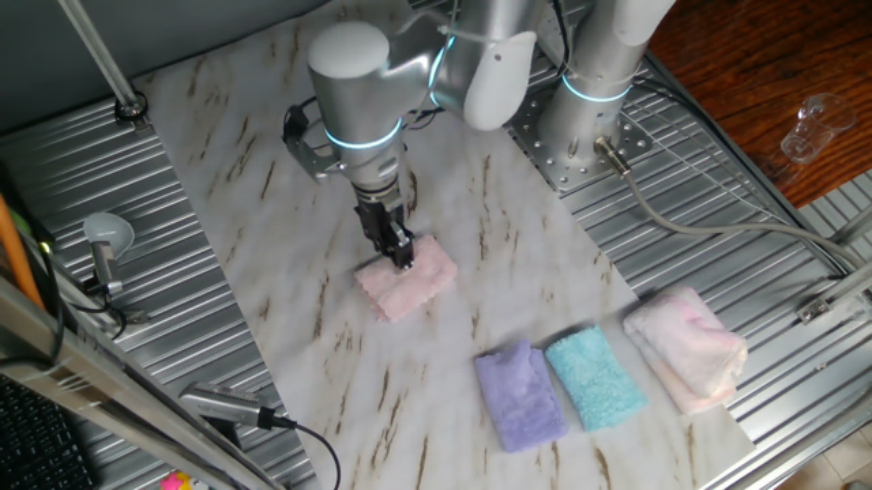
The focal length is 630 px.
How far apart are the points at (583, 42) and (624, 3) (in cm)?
12.8
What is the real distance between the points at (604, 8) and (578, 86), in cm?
16.5
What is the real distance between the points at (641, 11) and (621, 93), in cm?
19.8
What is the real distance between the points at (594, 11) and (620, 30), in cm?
5.3
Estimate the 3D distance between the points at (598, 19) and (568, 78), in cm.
14.2
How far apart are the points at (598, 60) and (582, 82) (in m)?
0.060
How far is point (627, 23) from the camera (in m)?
0.921
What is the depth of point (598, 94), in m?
1.070
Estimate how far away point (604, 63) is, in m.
1.008
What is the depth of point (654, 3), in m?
0.898
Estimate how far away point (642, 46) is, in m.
0.992
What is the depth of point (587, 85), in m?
1.060
